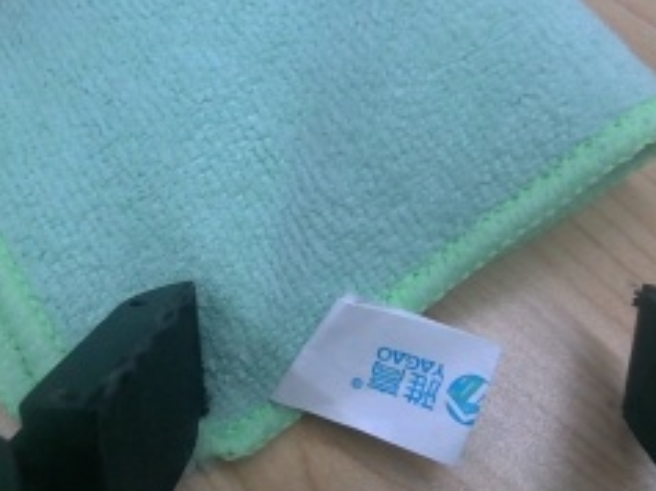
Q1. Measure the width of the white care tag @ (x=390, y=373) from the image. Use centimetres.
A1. Looks like 2.8cm.

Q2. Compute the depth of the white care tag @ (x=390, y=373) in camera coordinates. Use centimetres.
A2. Somewhere near 8.8cm.

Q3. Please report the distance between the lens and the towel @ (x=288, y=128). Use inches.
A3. About 3.9in from the camera.

